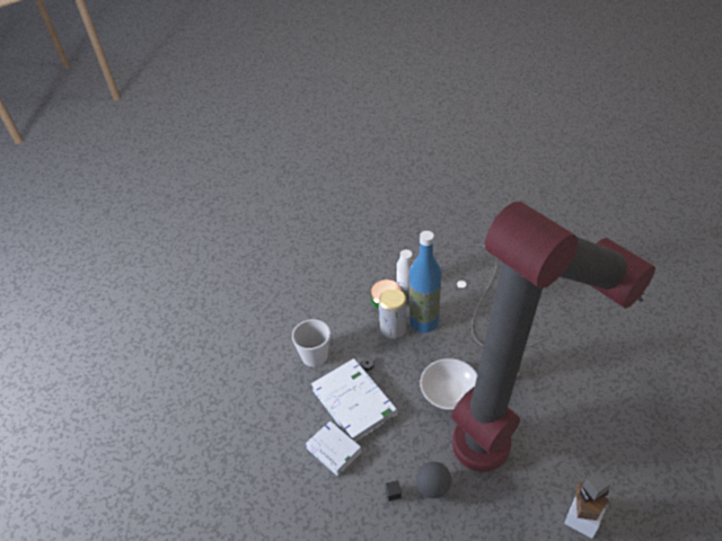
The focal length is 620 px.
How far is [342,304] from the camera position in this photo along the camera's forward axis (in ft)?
5.358

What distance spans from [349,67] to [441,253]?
1.138 m

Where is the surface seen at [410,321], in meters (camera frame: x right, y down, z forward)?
(0.125, 0.131, 1.566)

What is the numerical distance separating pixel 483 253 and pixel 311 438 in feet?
2.409

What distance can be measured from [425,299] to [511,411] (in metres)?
0.359

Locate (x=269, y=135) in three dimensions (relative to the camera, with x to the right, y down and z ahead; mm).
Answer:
(-323, -476, 2202)

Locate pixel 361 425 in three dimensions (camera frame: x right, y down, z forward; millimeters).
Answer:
(2, 340, 1352)

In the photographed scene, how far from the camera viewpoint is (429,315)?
1503 mm

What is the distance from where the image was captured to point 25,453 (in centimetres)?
138.9

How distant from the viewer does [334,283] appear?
168.9 centimetres

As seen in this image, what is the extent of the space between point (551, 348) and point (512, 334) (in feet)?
1.756

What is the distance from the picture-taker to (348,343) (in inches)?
60.79

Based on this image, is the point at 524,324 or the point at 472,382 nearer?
the point at 524,324

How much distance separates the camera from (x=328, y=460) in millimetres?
1300

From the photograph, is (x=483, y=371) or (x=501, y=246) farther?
(x=483, y=371)

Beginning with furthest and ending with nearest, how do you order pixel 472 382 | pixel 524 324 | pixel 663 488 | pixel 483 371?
pixel 472 382 > pixel 663 488 > pixel 483 371 > pixel 524 324

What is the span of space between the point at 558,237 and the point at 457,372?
2.145 ft

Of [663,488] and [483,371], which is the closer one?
[483,371]

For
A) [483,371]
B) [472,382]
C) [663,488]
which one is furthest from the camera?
[472,382]

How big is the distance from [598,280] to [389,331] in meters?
0.606

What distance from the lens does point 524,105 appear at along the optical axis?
7.452ft

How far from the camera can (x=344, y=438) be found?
133.2 centimetres

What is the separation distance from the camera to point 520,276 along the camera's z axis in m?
0.925
